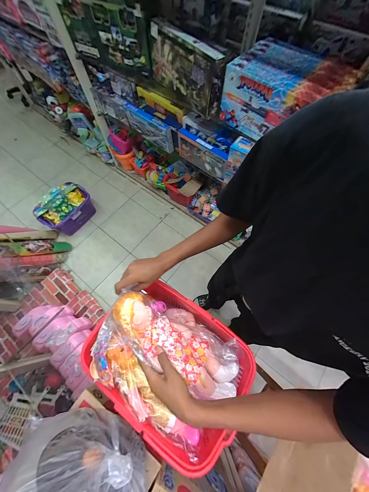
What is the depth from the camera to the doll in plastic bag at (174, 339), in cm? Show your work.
Edges: (112, 308), (235, 389)
True size across the view ≈ 34.6 cm
Apparent size = √((235 - 112)² + (389 - 308)²) = 147 px
Focal length ≈ 180 px
Depth = focal length · true size / apparent size = 180 · 34.6 / 147 = 42.4 cm
